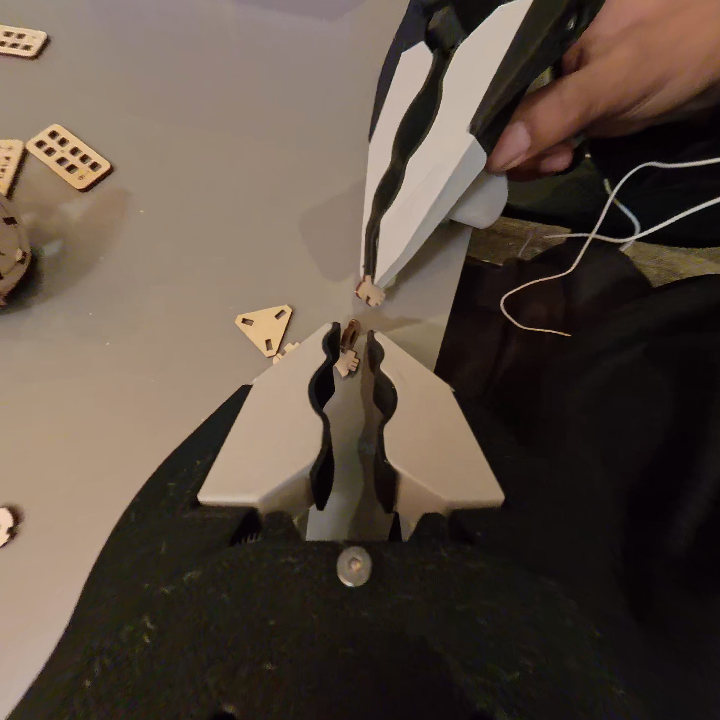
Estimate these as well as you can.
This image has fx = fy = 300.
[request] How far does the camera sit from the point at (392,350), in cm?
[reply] 11.5 cm
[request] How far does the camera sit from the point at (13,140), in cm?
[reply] 18.7 cm
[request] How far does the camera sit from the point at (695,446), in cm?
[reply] 11.3 cm
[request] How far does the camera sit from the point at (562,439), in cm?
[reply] 14.1 cm
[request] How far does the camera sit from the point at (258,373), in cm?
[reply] 15.4 cm
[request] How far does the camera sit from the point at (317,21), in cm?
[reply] 22.5 cm
